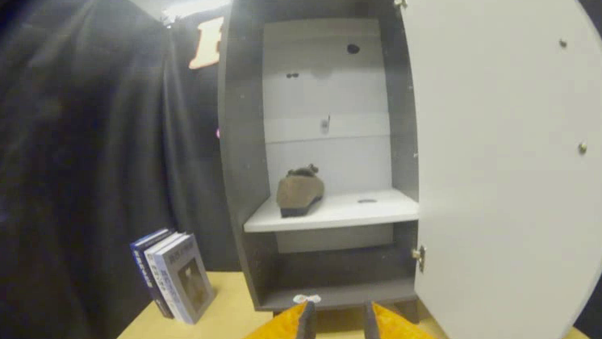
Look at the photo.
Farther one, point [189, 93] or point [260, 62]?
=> point [189, 93]
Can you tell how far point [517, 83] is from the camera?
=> around 183 millimeters
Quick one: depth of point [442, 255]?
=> around 353 millimeters
